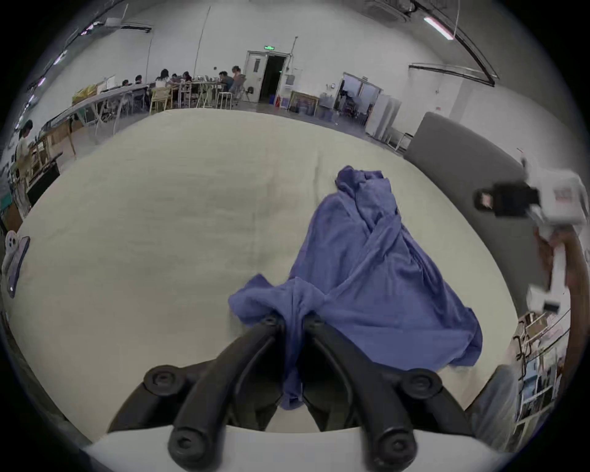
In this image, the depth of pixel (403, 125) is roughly 5.72 meters.
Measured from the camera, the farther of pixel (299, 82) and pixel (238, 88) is pixel (299, 82).
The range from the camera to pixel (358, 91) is 5.25 meters.
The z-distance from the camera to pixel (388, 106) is 4.48 meters.
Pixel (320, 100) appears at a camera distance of 4.91 meters.
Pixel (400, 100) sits 4.93 meters from the camera.
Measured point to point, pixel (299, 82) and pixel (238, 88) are 2.56 meters apart.
